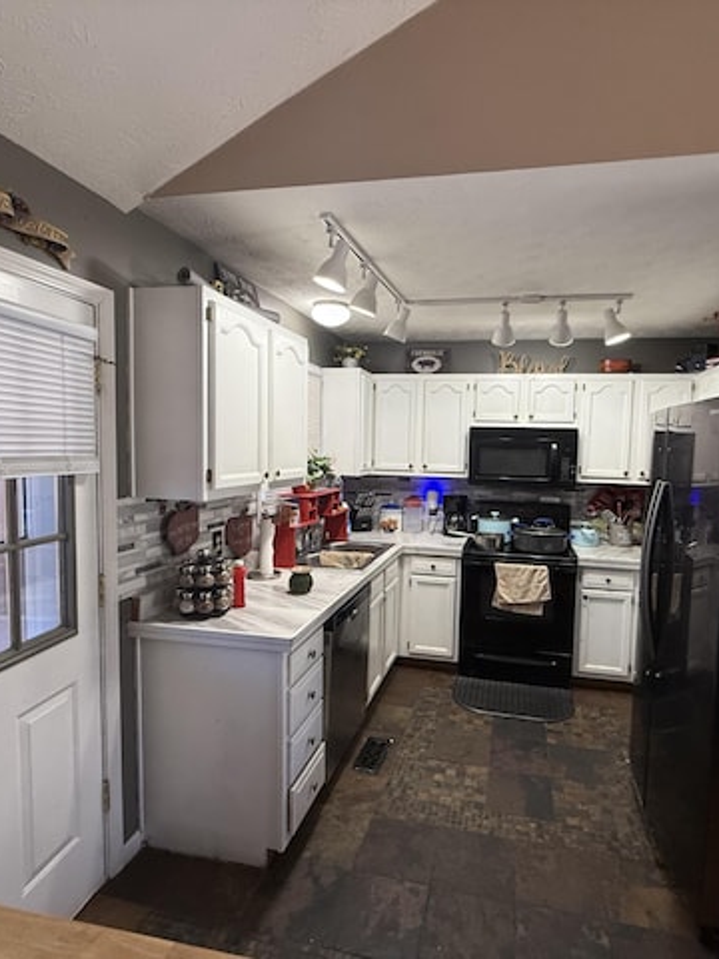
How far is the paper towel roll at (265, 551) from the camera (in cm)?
254.1
